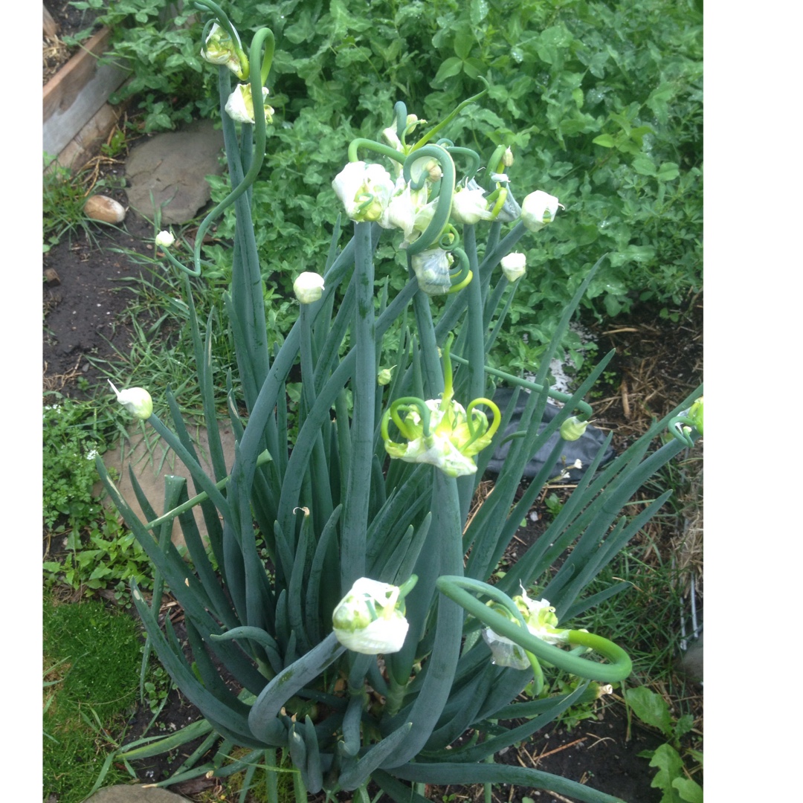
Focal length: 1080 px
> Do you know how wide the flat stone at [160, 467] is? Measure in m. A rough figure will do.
~0.3 metres
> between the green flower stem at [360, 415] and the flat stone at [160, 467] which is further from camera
the flat stone
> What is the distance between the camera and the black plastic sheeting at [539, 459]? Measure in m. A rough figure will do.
~2.1 metres
